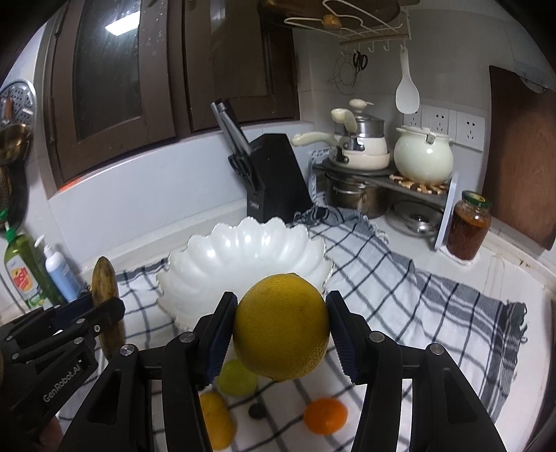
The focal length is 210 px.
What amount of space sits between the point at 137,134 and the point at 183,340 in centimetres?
50.8

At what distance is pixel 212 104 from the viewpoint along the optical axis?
0.373 meters

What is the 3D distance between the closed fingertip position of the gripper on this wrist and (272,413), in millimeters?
178

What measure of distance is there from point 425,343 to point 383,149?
1.513 ft

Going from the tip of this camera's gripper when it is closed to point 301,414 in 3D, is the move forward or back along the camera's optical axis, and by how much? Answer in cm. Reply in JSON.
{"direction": "forward", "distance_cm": 5.6}

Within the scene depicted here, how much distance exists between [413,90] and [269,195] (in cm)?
44.6

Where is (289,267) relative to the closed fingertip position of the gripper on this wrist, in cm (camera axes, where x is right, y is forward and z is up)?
(1.5, 27.1, -1.6)

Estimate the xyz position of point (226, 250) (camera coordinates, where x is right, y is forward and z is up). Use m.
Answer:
(-0.114, 0.433, -0.024)

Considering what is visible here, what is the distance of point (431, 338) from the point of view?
0.239 m

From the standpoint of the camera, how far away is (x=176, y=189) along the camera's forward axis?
0.466 meters

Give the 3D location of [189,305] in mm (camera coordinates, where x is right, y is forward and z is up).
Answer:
(-153, 322, -109)

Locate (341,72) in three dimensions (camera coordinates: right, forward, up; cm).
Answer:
(18.4, 49.4, 51.1)

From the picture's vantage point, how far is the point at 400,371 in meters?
0.050

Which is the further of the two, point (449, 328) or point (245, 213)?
point (245, 213)

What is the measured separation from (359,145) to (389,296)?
36.2 cm

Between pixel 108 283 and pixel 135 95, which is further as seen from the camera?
pixel 135 95

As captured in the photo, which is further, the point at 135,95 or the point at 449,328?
the point at 135,95

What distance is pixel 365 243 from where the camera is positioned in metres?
0.443

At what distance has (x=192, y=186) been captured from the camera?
48.6cm

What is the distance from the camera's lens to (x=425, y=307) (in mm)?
287

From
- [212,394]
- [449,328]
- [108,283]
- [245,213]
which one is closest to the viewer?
[108,283]

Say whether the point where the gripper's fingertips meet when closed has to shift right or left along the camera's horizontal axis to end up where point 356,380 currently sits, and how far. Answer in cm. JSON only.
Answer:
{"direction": "right", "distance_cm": 2.5}

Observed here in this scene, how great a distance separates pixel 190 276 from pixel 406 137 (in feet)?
1.814

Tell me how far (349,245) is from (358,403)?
0.330 meters

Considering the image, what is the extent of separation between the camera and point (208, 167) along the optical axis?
488 mm

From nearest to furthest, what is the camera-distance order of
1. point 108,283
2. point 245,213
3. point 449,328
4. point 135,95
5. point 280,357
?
1. point 280,357
2. point 108,283
3. point 449,328
4. point 135,95
5. point 245,213

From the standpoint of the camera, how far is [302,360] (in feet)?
0.286
